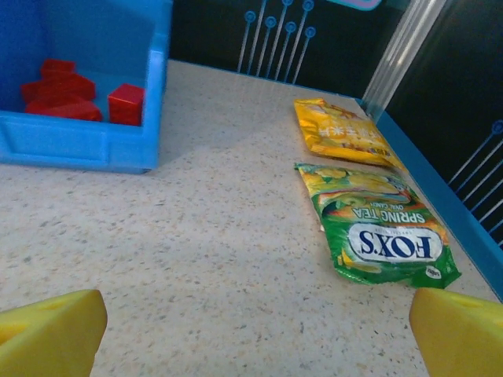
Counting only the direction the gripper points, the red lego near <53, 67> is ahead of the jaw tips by 31.0 cm.
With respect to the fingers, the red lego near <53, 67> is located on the left.
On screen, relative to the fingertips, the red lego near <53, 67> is higher.
